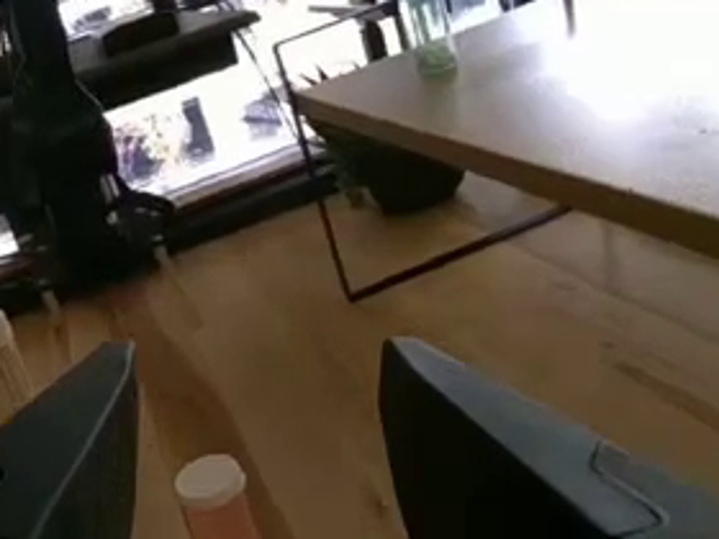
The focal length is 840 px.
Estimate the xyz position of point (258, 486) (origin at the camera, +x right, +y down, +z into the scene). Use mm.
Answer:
(-51, 108, 417)

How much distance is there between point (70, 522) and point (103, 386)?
2.2 cm

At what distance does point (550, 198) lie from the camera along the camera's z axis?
29.1 cm

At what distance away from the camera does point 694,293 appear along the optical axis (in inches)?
19.34

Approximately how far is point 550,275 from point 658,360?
114 mm

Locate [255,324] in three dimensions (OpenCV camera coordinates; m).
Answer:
(-0.073, 0.038, 0.577)

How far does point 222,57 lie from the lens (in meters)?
1.109

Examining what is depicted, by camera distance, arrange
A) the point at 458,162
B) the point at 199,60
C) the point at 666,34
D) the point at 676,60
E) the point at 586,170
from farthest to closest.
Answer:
1. the point at 199,60
2. the point at 666,34
3. the point at 676,60
4. the point at 458,162
5. the point at 586,170

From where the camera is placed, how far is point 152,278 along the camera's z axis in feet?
2.316

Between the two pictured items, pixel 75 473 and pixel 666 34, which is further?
pixel 666 34

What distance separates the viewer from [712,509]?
0.070 m

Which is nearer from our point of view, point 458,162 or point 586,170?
point 586,170

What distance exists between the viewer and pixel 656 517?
0.068 m

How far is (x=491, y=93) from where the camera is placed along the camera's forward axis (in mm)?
391

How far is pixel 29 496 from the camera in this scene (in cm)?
6.2

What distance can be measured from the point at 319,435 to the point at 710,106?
242mm

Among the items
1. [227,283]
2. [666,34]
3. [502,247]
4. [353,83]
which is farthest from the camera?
[227,283]

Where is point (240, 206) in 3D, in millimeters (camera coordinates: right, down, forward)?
(-113, -59, 777)

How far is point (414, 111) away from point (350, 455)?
0.559ft

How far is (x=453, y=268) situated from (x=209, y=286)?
0.195m

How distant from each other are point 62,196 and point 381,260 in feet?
0.948

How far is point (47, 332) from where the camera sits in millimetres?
654

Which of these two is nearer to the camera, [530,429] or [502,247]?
[530,429]
